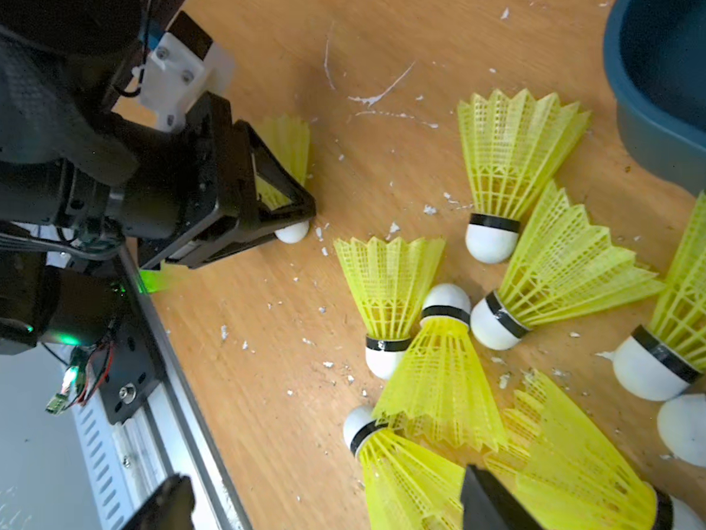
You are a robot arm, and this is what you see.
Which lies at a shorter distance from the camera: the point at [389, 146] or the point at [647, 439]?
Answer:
the point at [647, 439]
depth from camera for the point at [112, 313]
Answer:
34.4 cm
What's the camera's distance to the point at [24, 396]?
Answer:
40.2 cm
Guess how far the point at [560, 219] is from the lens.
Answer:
20.7 cm
